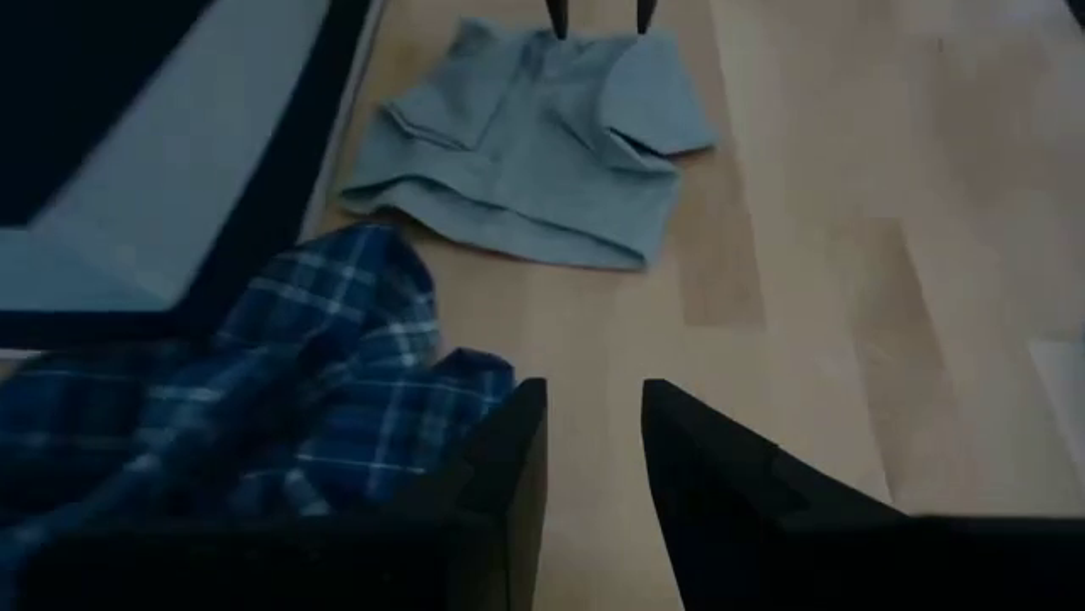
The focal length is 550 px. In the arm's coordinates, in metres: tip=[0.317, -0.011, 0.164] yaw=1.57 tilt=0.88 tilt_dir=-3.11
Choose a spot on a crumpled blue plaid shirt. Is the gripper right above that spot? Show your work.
Crumpled blue plaid shirt: pixel (256, 408)
Where the gripper would land: (584, 531)
Gap right in the image ≈ -0.128 m
Gap up in the image ≈ 0.036 m
Image right, in the arm's axes = (cos(yaw), sin(yaw)) = (cos(1.57), sin(1.57)) = (0.001, 1.000)
Image up, in the arm's axes = (-sin(yaw), cos(yaw)) = (-1.000, 0.001)
Move = gap right × image right + gap up × image up = -0.128 × (0.001, 1.000) + 0.036 × (-1.000, 0.001) = (-0.036, -0.128) m
Target = tip + move = (0.317, -0.011) + (-0.036, -0.128) = (0.281, -0.139) m
Length of the move = √((-0.036)² + (-0.128)²) = 0.133 m
Lined up (within 0.02 m)? 0.133 ≥ 0.02, so no
